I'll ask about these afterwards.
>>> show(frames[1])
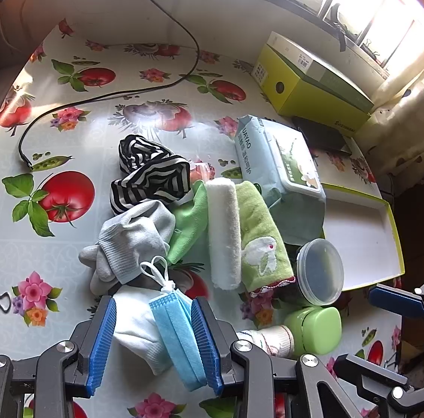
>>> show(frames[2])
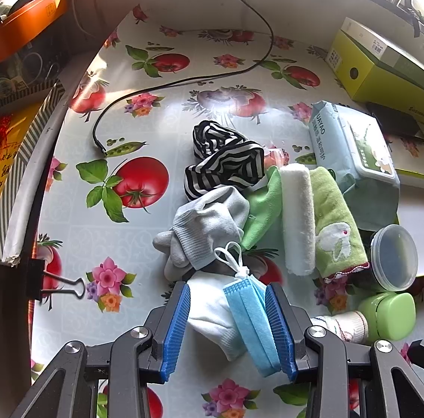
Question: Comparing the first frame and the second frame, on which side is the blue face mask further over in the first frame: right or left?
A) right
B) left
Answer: B) left

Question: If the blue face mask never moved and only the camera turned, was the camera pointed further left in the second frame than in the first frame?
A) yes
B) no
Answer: A) yes

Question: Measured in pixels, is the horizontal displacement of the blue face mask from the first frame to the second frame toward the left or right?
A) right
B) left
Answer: A) right

